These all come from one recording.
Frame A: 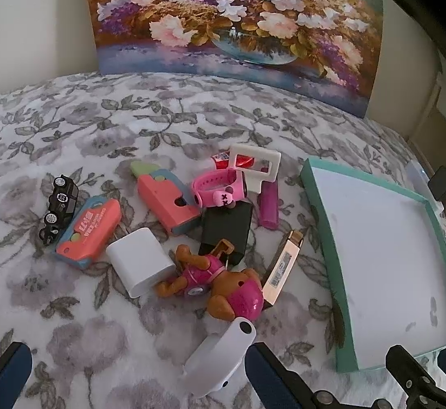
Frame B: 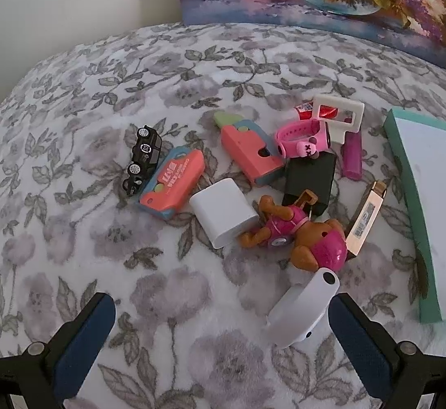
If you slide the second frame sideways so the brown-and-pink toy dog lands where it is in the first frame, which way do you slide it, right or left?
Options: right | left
left
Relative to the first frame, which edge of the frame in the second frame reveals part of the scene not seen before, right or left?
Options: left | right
left
